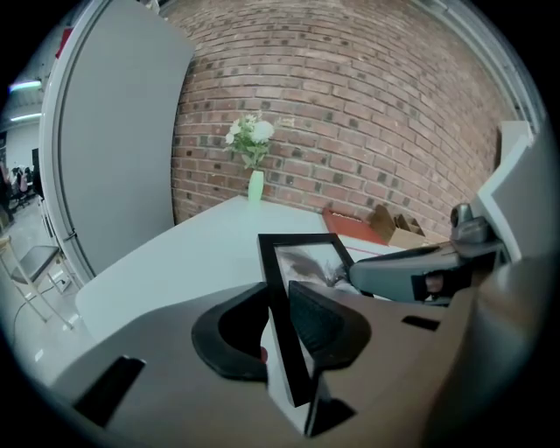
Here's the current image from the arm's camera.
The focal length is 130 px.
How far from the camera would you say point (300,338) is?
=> approximately 8.5 centimeters
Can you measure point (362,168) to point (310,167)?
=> approximately 22.0 centimeters
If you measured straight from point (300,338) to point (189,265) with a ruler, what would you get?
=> approximately 18.2 centimeters
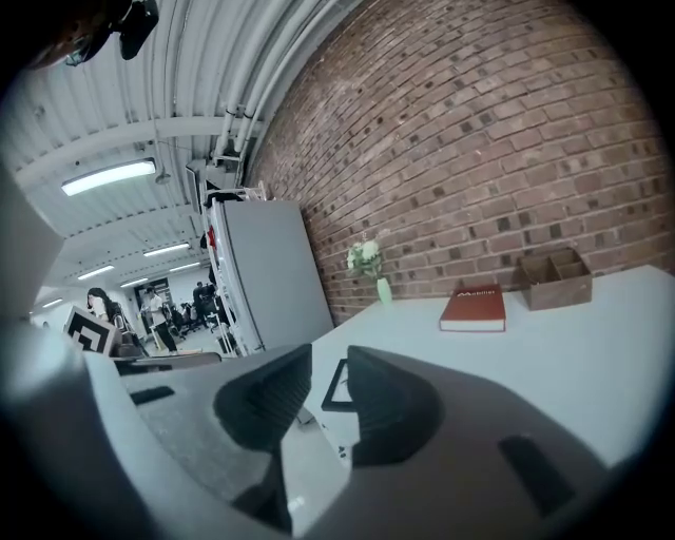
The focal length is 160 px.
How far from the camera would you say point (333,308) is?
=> approximately 113.1 centimeters
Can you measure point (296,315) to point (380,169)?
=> approximately 88.0 centimeters
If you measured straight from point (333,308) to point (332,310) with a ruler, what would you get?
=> approximately 2.8 centimeters
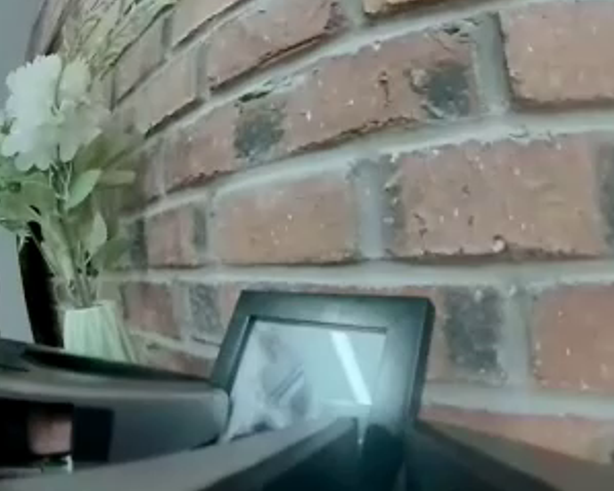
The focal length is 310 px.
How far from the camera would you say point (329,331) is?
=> approximately 13.6 centimeters
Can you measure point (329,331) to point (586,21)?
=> approximately 17.0 centimeters
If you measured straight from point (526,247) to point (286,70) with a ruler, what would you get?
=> approximately 15.2 centimeters
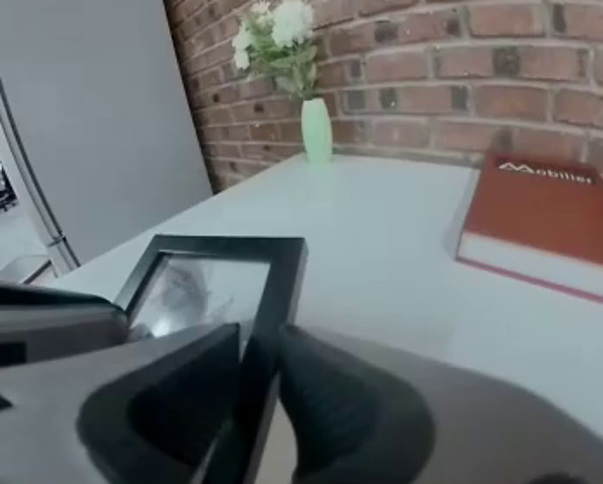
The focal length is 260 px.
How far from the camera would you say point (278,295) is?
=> approximately 12.7 centimeters
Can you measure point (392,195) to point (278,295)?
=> approximately 28.4 centimeters
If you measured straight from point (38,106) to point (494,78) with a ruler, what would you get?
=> approximately 89.5 centimeters
